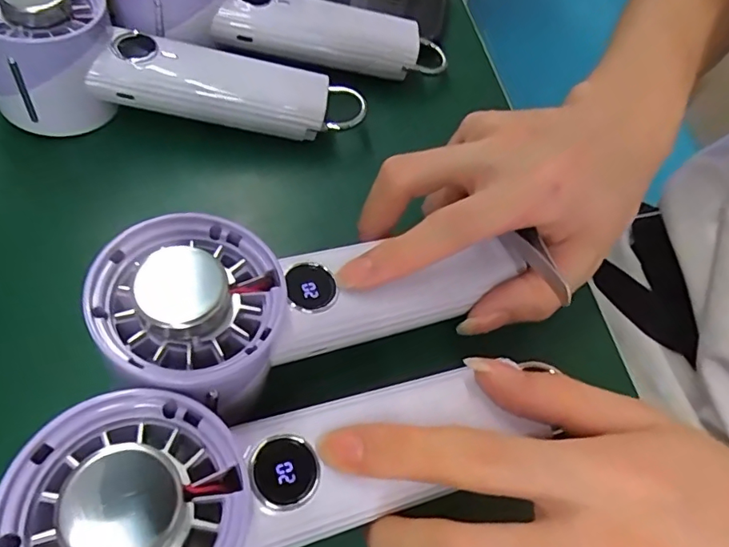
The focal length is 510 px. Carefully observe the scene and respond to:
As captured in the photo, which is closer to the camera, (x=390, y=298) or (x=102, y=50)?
(x=390, y=298)

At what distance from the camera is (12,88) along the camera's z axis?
23.4 centimetres

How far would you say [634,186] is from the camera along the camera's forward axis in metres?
0.24

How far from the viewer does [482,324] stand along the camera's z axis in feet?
0.71

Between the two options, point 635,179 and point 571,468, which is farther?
point 635,179

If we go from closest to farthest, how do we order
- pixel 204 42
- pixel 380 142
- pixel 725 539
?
pixel 725 539 → pixel 204 42 → pixel 380 142

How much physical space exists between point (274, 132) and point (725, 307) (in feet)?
0.81

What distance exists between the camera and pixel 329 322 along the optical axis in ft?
0.63

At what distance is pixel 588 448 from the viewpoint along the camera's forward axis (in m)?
0.16

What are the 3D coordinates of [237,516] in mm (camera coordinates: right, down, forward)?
(-35, 66, 139)

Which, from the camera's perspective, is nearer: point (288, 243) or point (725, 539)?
point (725, 539)

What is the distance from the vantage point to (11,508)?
4.97 inches

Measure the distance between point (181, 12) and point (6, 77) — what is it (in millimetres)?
89

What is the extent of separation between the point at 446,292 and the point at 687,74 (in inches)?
6.98

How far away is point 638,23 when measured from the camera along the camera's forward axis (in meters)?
0.31

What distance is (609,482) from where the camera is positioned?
0.16 metres

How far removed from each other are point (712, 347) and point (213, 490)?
257mm

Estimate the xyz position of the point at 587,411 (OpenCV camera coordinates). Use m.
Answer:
(0.077, 0.048, 0.183)

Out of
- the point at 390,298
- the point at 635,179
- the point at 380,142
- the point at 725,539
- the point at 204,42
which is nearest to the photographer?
the point at 725,539

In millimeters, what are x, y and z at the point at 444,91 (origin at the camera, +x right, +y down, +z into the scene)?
(52, -120, 339)

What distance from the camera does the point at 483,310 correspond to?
0.708ft

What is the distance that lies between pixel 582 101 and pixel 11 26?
0.894 feet

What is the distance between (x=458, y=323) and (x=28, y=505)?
0.531ft
